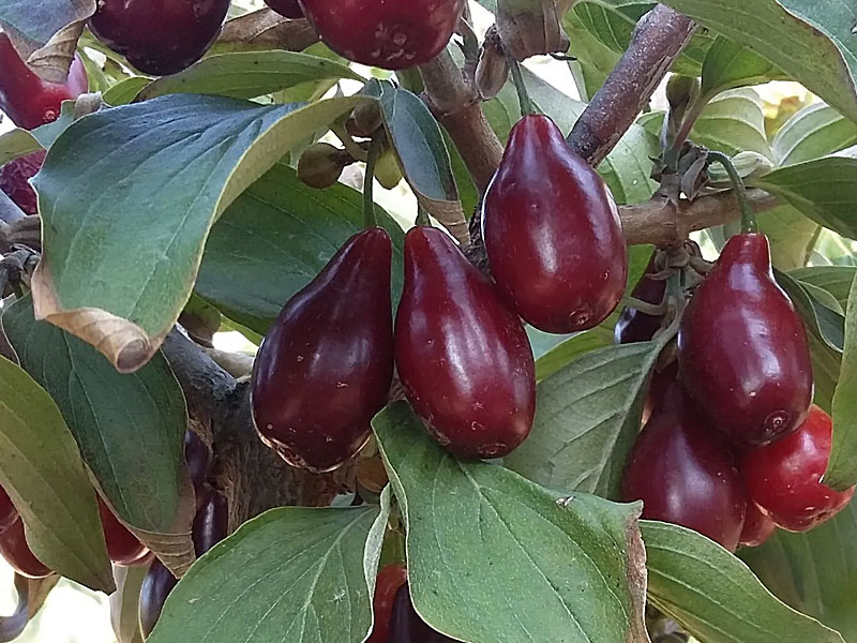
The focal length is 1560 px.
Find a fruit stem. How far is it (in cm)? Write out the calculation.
Pixel: (370, 183)
Edges: (367, 228), (376, 134)
Size in the image = sqrt((376 - 367)**2 + (228 - 134)**2) = 94 px
Real size ~ 1.1 cm
Depth = focal length * real size / size in the image = 1560 * 1.1 / 94 = 18.3 cm
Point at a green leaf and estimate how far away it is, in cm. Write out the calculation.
Pixel: (149, 207)
Edges: (49, 319), (351, 98)
Size in the image = sqrt((351 - 49)**2 + (319 - 98)**2) = 374 px
Real size ~ 3.4 cm
Depth = focal length * real size / size in the image = 1560 * 3.4 / 374 = 14.2 cm
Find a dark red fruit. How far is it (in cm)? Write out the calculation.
Pixel: (328, 359)
Edges: (294, 464), (375, 228)
Size in the image = sqrt((375 - 294)**2 + (464 - 228)**2) = 250 px
Real size ~ 2.7 cm
Depth = focal length * real size / size in the image = 1560 * 2.7 / 250 = 16.8 cm
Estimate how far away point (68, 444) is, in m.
0.173
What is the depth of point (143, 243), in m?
0.136
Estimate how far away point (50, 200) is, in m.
0.143
